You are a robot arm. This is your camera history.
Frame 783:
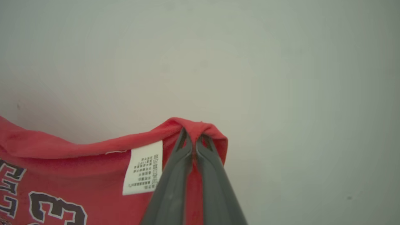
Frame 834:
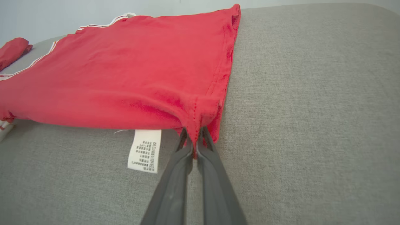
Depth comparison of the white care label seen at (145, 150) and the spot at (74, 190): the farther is the spot at (74, 190).
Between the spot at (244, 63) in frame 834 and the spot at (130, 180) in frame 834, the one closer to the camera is the spot at (130, 180) in frame 834.
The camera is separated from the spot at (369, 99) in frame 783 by 7.8 inches.
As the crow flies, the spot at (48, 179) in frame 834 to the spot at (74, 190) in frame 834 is 1.6 inches.
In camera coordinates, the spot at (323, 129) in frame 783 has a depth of 7.8 inches.
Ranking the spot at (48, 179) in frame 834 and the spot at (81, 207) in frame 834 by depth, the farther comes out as the spot at (48, 179) in frame 834.
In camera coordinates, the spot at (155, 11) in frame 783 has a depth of 8.5 inches.
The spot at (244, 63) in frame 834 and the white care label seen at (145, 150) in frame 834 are 6.3 inches apart.
